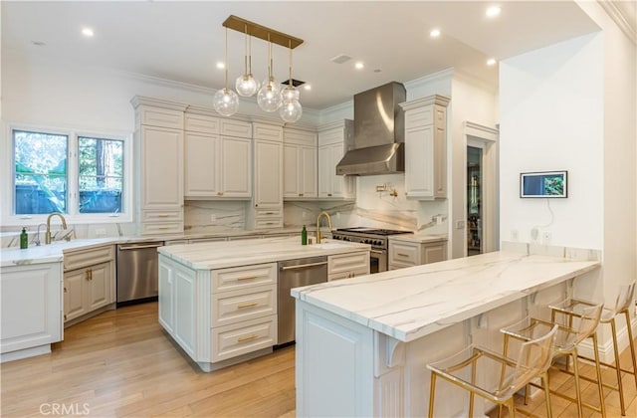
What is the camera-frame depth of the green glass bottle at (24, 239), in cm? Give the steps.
Edge pixels: (24, 227), (23, 249)
Actual span across the view ≈ 21.2 cm
Apparent span = √((24 − 23)² + (249 − 227)²) = 22 px
Focal length ≈ 350 px
Distance = focal length × actual span / apparent span = 350 × 21.2 / 22 = 337.3 cm
